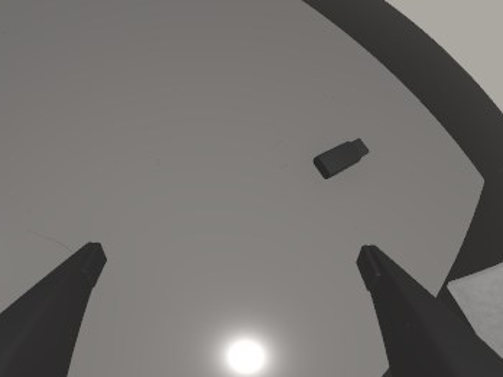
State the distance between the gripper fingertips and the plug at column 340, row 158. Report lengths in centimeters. The plug at column 340, row 158 sits 10.3 centimeters from the gripper's fingertips.
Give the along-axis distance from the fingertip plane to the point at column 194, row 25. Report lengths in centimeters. The point at column 194, row 25 lies ahead of the gripper tips, along the gripper axis, by 18.4 centimeters.
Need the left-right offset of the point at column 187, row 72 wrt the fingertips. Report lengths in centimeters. To be in line with the point at column 187, row 72, the fingertips should slide 3.4 centimeters to the left.
